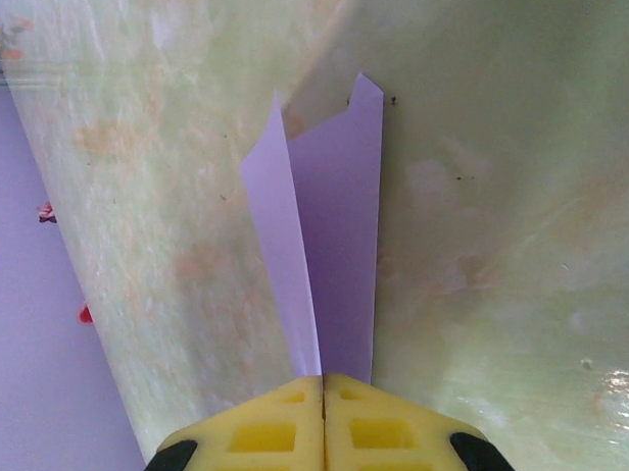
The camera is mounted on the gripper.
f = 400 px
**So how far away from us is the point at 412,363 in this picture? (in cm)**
12.9 centimetres

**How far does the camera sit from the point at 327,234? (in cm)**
14.1 centimetres

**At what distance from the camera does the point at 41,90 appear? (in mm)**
423 millimetres

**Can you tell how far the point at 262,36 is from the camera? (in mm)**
141 millimetres

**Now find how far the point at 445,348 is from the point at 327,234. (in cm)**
5.4 centimetres

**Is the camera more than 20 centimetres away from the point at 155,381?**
yes

